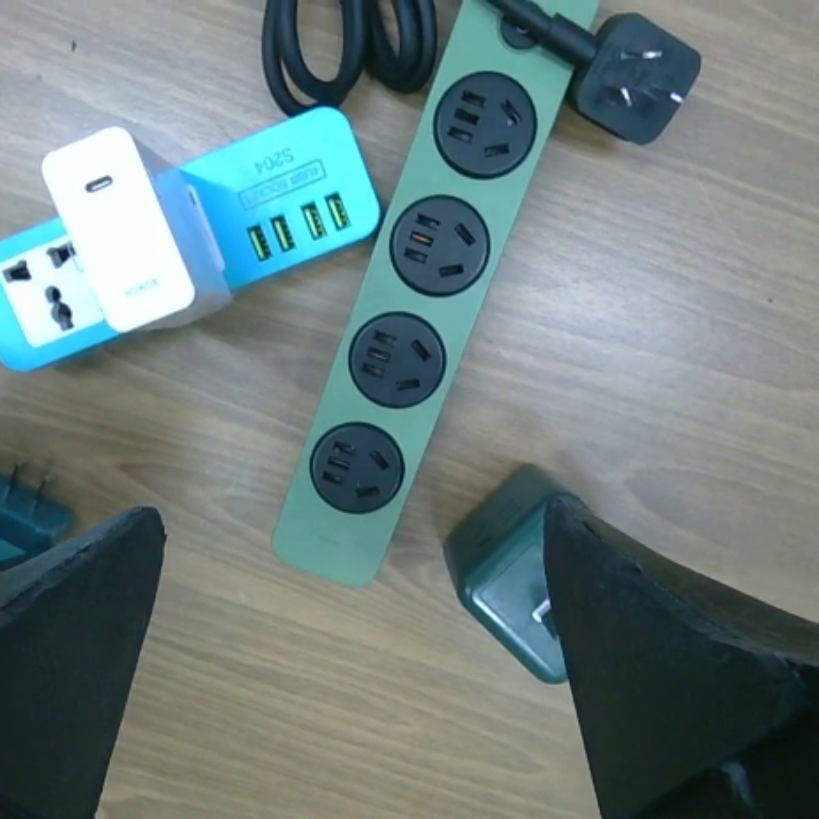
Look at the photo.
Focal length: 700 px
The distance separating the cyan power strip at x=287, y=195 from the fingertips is 5.9 in.
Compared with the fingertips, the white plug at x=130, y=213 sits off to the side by 2.6 in to the left.
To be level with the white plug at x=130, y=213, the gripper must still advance 3.8 in.
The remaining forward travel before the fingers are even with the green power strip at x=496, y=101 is 6.4 in.
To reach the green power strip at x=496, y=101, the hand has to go right.
